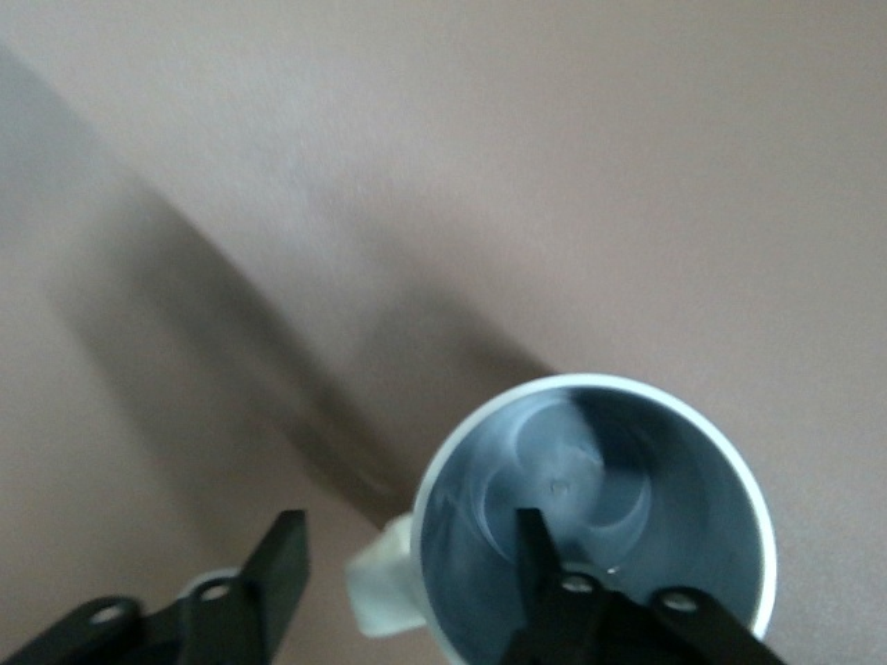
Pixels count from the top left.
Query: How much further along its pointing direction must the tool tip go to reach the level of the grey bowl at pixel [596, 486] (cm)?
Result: 3.3 cm
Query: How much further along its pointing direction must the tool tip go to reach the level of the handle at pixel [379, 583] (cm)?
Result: 2.4 cm
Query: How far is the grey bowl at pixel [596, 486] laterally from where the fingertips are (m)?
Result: right by 0.066 m
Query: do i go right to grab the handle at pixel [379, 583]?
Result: nope
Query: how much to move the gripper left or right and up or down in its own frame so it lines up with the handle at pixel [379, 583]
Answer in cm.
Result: left by 1.3 cm, down by 3.3 cm
